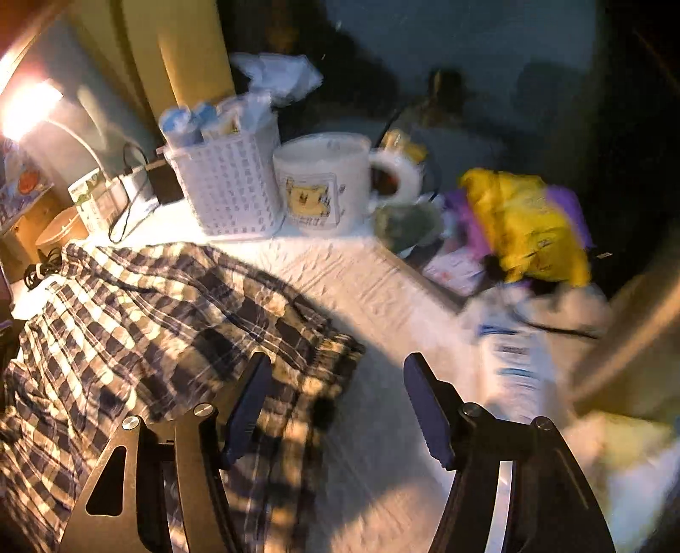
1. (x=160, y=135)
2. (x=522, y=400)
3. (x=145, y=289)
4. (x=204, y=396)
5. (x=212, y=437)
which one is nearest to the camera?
(x=212, y=437)

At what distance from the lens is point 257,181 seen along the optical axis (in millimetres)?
220

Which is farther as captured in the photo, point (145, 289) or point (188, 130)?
point (145, 289)

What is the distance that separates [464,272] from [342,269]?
105 mm

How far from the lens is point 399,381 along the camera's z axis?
0.516ft

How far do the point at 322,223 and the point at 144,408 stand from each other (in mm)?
216

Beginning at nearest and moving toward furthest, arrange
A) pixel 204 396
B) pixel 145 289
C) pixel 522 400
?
pixel 522 400 → pixel 204 396 → pixel 145 289

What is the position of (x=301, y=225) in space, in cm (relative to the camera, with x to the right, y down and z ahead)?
(-3.6, -6.6, 25.1)

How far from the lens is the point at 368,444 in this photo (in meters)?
0.133

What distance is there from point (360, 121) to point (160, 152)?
0.277 metres

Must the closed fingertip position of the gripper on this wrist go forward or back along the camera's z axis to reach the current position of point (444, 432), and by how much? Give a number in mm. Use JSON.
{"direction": "back", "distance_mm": 65}

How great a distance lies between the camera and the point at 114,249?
0.257 metres

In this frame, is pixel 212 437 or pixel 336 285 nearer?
pixel 212 437

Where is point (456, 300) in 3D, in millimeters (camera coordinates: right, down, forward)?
(90, 6, 184)

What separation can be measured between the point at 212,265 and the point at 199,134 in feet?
0.399

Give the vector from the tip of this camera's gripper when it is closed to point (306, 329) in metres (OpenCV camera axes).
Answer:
(-0.021, -0.013, 0.036)

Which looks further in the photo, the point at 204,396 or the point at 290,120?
the point at 290,120

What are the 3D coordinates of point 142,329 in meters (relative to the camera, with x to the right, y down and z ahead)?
(-0.167, 0.031, 0.176)

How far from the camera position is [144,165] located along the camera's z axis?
0.275m

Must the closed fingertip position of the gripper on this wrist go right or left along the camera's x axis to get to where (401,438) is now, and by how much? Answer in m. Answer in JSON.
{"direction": "right", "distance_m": 0.036}

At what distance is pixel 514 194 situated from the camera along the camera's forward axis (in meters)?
0.176

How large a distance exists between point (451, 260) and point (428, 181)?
0.312 feet

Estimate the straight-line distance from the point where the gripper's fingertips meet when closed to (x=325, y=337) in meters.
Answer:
0.036

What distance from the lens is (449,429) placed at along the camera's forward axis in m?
0.064

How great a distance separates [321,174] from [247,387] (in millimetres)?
184

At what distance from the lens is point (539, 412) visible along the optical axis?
0.104 m

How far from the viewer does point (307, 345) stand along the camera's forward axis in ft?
0.518
